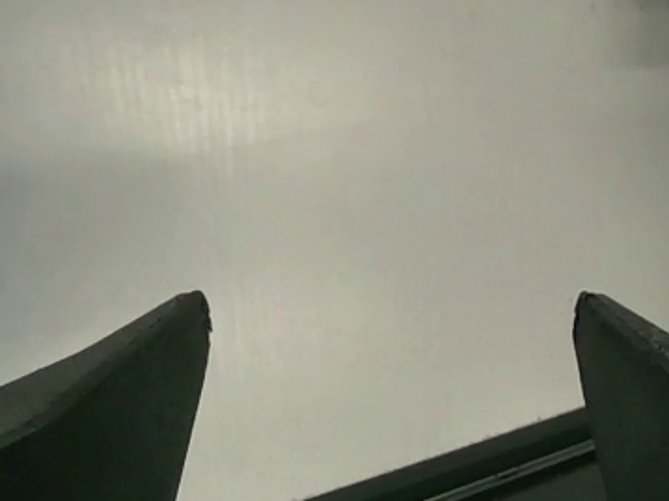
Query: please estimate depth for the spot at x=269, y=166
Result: 318 mm
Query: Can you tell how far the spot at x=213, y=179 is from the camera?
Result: 309 mm
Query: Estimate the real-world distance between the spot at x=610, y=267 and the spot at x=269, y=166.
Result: 219 mm
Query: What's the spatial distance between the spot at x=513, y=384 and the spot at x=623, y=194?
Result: 126 mm
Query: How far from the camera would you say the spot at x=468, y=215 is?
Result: 367 mm
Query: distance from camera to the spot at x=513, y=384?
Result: 405 mm
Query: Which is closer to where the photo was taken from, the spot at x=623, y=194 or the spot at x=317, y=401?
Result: the spot at x=317, y=401
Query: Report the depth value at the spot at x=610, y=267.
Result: 419 mm
